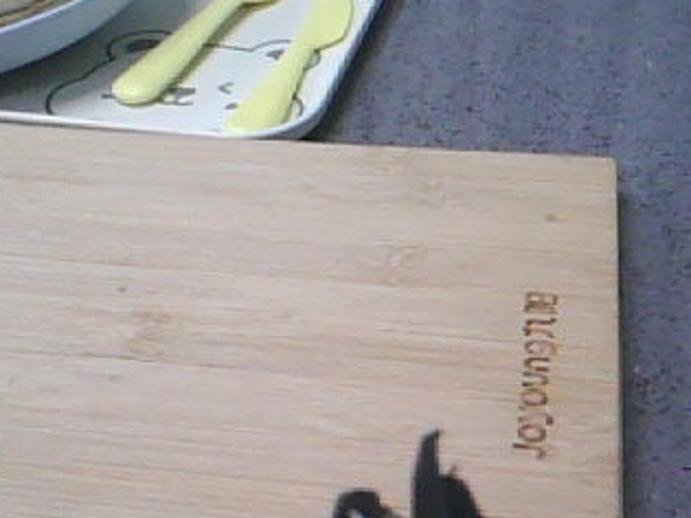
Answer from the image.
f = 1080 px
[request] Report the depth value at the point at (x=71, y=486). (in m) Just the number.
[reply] 0.287
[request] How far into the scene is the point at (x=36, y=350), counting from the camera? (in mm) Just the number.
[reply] 331
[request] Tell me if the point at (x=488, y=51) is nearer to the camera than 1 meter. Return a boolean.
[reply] True
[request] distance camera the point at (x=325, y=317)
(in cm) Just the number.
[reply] 33.5
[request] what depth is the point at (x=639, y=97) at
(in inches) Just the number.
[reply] 18.6
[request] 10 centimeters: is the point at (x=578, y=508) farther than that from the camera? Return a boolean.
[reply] True
